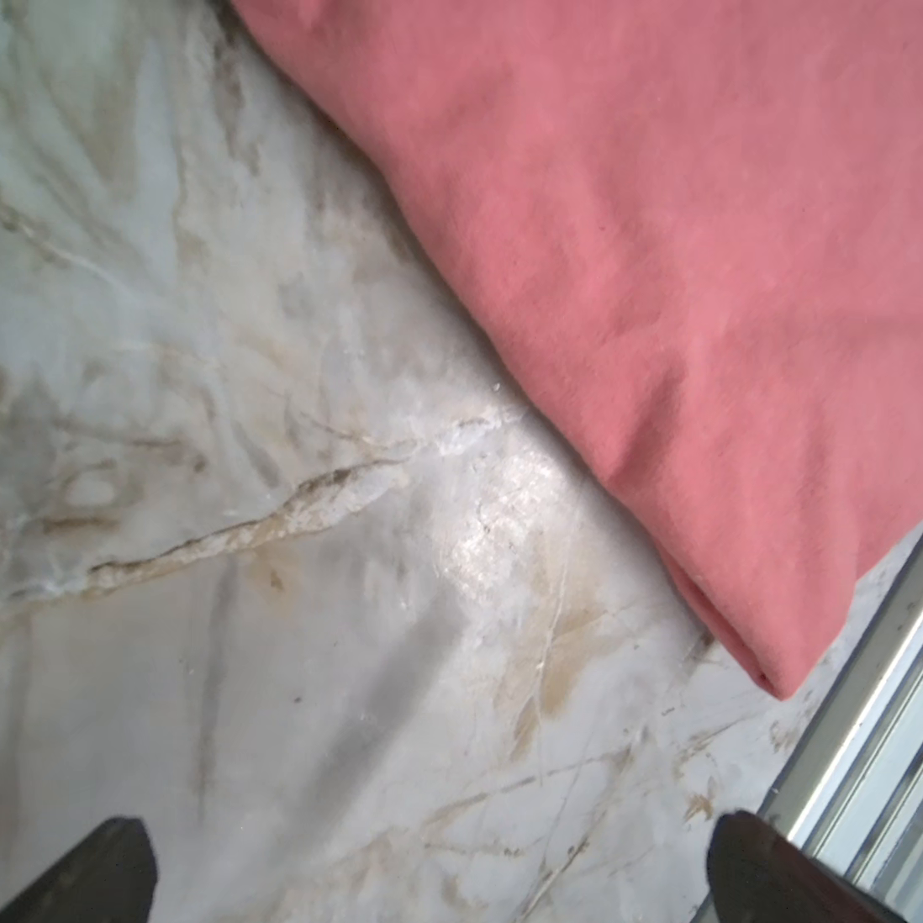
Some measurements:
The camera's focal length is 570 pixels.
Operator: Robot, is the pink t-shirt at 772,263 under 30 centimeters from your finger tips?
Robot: Yes.
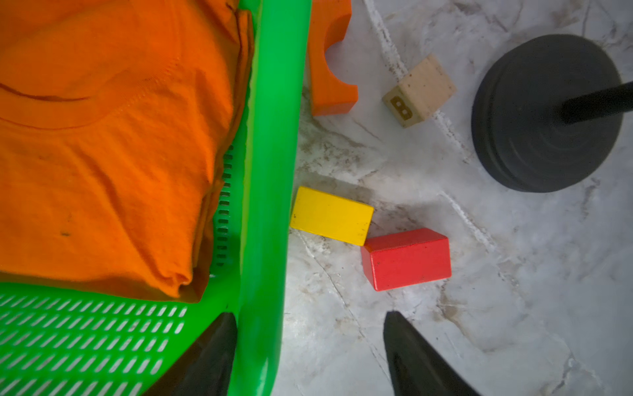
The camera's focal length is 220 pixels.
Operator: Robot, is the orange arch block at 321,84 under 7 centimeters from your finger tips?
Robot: No.
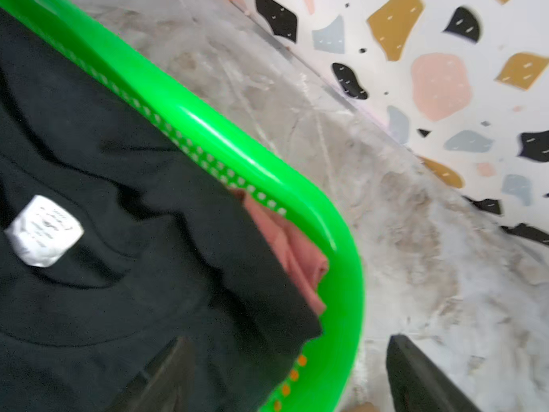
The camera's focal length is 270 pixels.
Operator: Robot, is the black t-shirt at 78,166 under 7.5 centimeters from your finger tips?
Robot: No.
